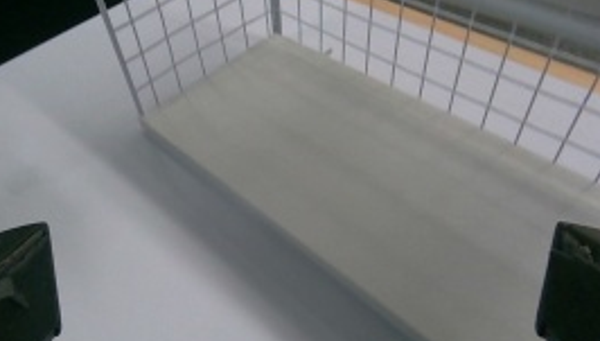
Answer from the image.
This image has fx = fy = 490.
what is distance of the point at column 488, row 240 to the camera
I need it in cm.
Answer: 28.9 centimeters
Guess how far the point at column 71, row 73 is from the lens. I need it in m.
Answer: 0.456 meters
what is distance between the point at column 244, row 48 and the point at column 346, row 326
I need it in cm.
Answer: 27.4 centimeters
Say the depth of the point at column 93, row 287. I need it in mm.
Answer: 296 millimeters
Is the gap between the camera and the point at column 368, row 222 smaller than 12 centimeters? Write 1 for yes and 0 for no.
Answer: 0
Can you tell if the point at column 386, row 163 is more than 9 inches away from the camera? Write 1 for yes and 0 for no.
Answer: 1
